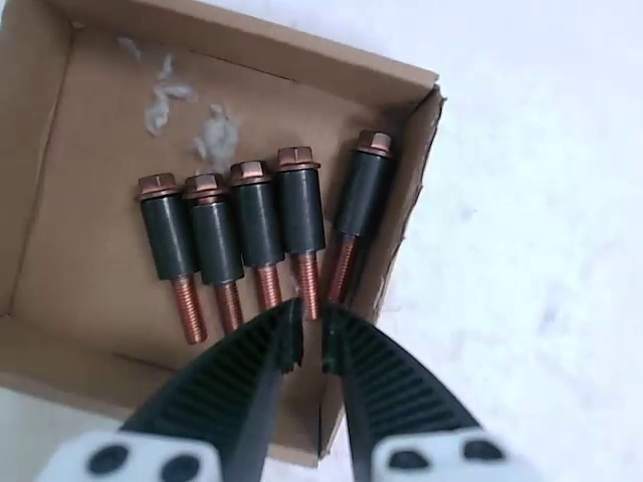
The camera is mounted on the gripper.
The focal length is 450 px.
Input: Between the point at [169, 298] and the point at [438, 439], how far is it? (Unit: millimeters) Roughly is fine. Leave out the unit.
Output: 158
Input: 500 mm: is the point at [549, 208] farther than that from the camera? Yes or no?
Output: no
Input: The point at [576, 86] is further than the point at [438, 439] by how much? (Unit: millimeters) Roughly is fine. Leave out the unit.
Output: 137
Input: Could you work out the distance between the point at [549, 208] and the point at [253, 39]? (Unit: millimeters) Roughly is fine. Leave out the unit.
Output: 153
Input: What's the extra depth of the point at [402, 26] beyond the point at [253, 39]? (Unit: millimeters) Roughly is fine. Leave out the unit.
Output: 42
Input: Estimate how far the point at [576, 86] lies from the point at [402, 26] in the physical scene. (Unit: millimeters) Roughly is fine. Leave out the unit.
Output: 87
